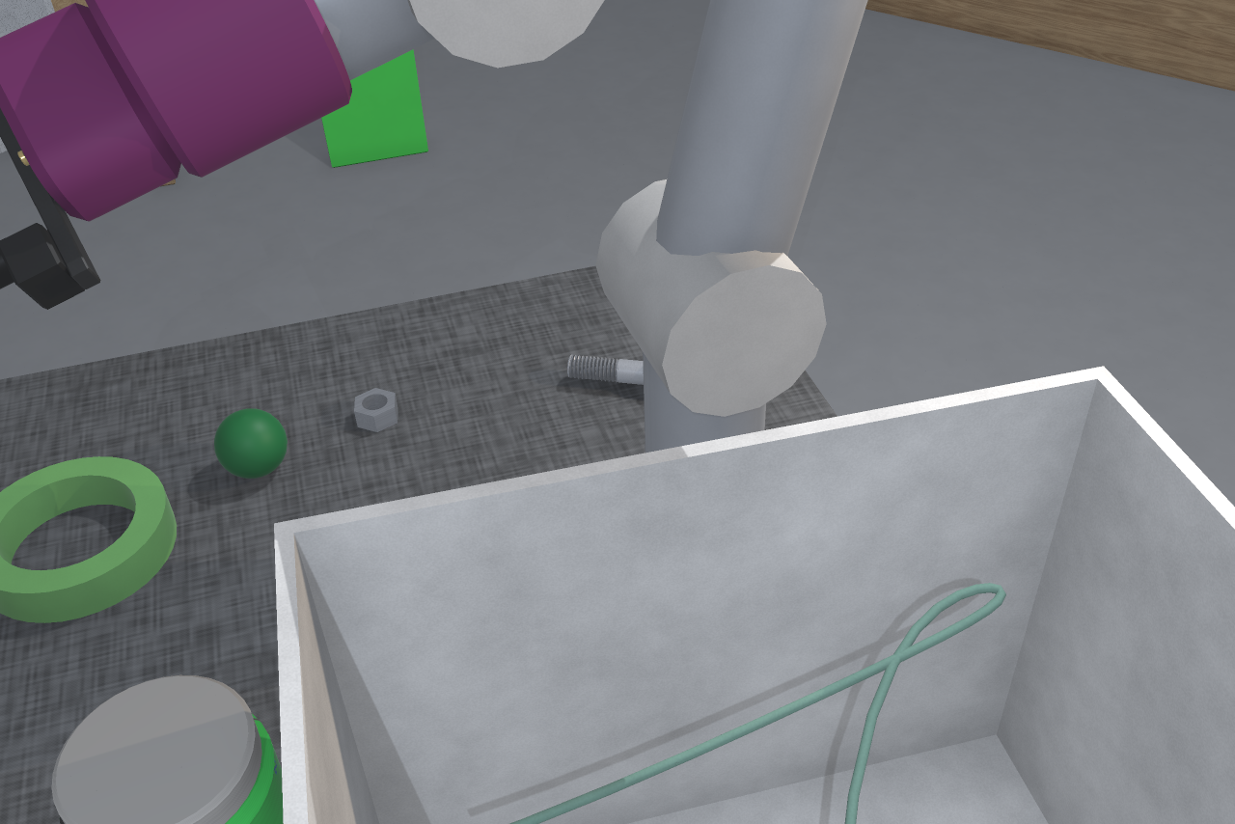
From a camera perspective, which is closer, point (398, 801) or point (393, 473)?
point (398, 801)

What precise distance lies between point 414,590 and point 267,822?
0.351 ft

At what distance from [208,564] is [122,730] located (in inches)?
10.00

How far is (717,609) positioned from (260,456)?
1.171 ft

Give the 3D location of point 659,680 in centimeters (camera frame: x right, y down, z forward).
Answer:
(1.7, 10.9, 48.1)

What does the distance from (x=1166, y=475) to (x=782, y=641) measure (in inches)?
6.34

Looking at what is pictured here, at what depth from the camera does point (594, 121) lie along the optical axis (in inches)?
99.34

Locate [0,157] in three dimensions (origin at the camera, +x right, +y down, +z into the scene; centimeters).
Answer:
(-128.7, -53.0, 248.6)

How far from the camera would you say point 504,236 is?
7.138 feet

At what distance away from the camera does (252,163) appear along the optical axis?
2.428 metres

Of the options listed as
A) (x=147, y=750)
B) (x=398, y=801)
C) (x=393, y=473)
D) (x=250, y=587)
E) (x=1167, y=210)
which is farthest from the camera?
(x=1167, y=210)

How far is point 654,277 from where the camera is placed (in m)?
0.506

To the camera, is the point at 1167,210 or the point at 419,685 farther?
the point at 1167,210

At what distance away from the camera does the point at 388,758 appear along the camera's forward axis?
0.471 meters

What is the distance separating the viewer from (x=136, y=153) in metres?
0.388

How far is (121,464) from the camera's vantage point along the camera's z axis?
2.337 feet

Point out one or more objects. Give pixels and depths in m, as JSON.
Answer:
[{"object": "nut", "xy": [375, 410], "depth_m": 0.760}]

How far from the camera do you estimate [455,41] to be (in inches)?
16.17
